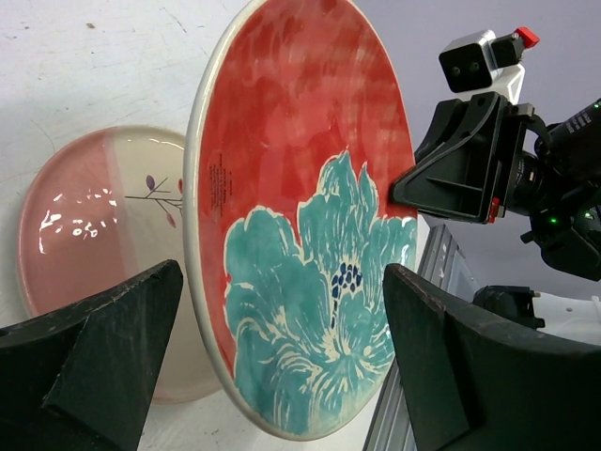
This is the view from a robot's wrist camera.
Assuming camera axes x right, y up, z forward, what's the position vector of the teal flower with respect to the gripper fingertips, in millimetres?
[11, -23, 23]
